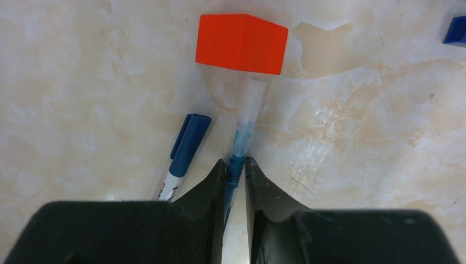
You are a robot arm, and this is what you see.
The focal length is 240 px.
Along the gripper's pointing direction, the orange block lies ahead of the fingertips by 2cm.
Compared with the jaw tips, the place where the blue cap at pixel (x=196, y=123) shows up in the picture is higher.
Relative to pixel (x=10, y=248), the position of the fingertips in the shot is higher.
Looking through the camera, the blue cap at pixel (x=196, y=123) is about 13cm away.
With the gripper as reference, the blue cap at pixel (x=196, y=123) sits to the left.
